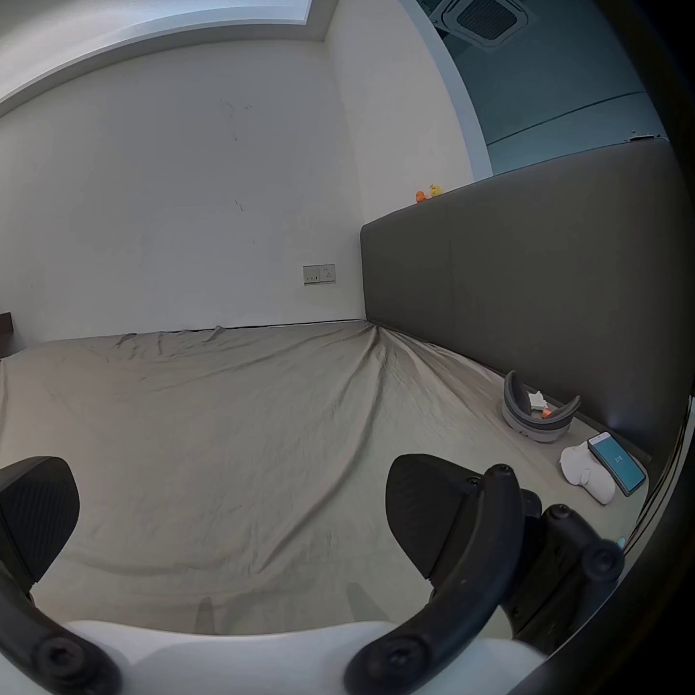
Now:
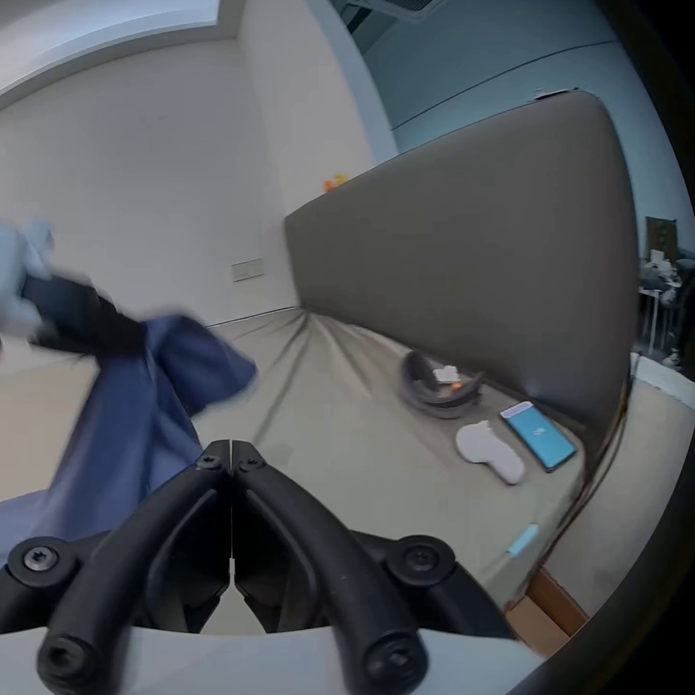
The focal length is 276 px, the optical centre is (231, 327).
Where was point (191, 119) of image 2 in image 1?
[274, 113]
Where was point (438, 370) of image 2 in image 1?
[531, 395]
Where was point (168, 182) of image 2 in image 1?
[247, 172]
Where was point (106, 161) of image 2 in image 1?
[184, 143]
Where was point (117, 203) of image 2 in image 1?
[192, 186]
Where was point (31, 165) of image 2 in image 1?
[104, 137]
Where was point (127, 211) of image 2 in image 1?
[201, 196]
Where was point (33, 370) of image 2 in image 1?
[76, 344]
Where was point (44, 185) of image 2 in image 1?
[116, 159]
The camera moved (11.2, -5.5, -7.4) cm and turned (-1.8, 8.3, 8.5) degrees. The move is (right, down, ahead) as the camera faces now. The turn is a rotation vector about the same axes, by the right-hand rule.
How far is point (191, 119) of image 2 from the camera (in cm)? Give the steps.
Same point in image 1: (274, 113)
Lens distortion: too large to triangulate
Estimated depth ≈ 126.4 cm
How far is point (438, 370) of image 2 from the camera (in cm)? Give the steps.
Same point in image 1: (531, 395)
Lens distortion: too large to triangulate
Estimated depth ≈ 45.7 cm
